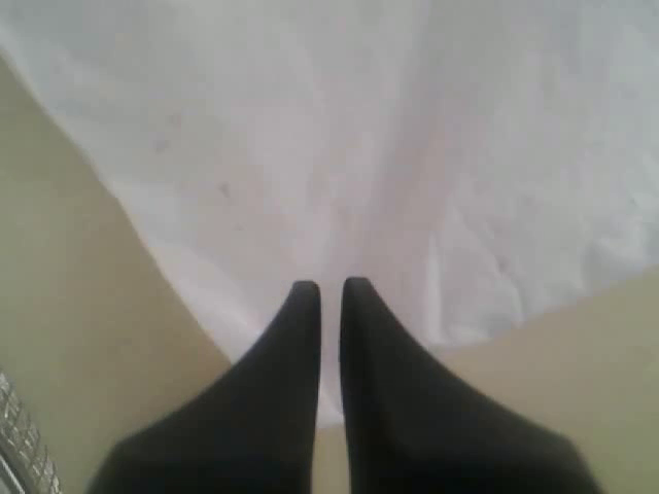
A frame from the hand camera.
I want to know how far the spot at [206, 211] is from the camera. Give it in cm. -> 17.9
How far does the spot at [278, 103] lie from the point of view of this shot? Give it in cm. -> 17.0
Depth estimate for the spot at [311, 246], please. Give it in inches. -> 7.2
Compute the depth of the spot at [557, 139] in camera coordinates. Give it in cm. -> 16.9
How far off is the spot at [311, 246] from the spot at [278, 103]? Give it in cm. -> 5.1
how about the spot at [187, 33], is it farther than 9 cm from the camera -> Yes.
